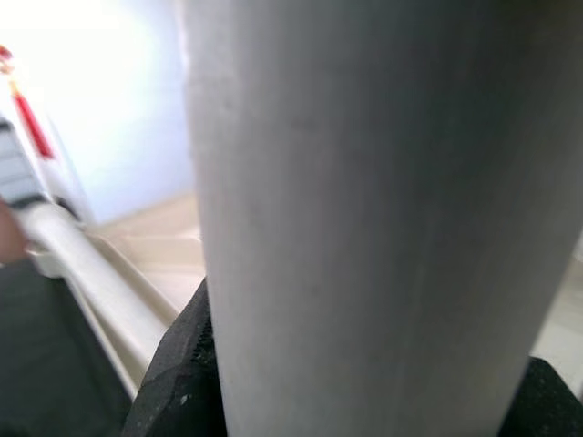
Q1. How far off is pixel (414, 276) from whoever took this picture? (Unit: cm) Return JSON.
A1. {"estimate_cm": 4.8}

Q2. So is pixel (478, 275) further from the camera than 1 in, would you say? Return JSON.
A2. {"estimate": true}

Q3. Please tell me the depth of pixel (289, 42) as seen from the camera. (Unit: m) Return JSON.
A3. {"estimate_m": 0.042}

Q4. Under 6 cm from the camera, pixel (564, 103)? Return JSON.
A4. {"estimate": true}

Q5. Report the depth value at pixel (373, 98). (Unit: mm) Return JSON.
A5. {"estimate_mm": 41}

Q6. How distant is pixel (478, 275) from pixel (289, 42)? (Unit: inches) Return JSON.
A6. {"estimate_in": 1.5}

